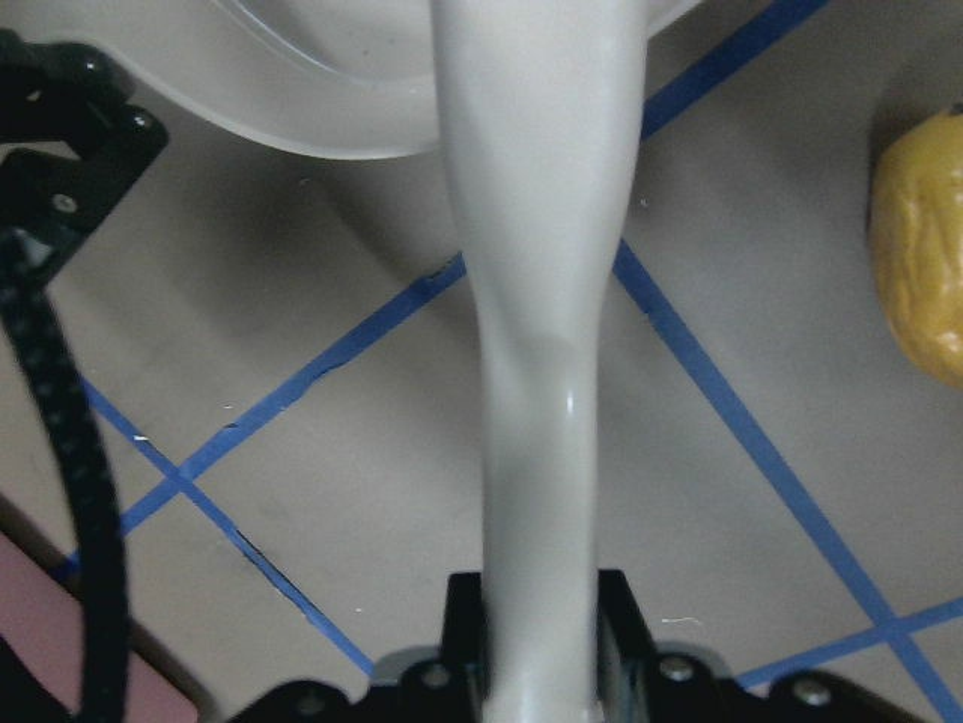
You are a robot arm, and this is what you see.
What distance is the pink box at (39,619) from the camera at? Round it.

14 inches.

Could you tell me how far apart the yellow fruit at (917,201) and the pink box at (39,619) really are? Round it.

That's roughly 17 inches.

